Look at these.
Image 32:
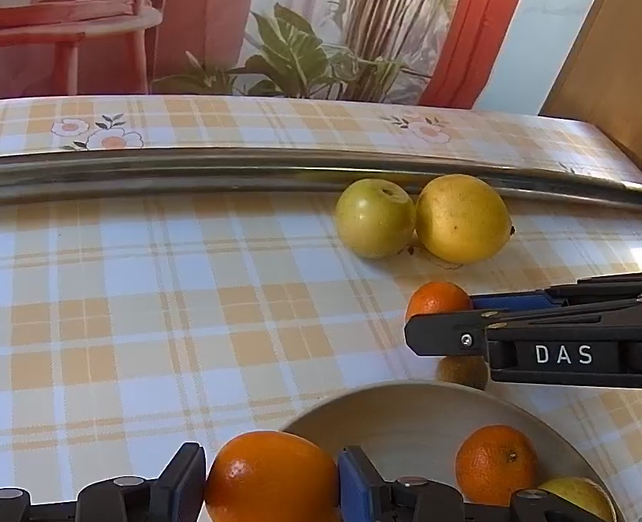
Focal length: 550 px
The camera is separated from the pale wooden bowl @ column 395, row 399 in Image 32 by 22.3 centimetres.
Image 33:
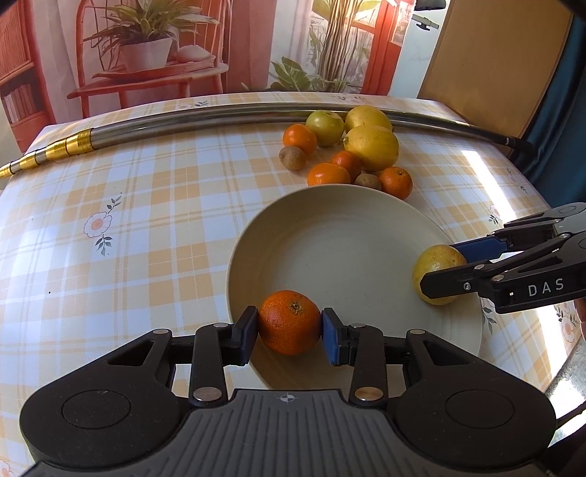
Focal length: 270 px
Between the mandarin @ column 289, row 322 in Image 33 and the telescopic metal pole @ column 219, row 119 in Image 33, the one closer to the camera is the mandarin.
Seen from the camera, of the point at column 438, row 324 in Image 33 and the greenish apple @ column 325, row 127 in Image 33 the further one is the greenish apple @ column 325, row 127 in Image 33.
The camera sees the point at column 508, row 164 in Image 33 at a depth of 39.4 centimetres.
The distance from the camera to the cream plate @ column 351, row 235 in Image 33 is 22.1 centimetres.
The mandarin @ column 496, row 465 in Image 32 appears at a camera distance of 20.5 centimetres.
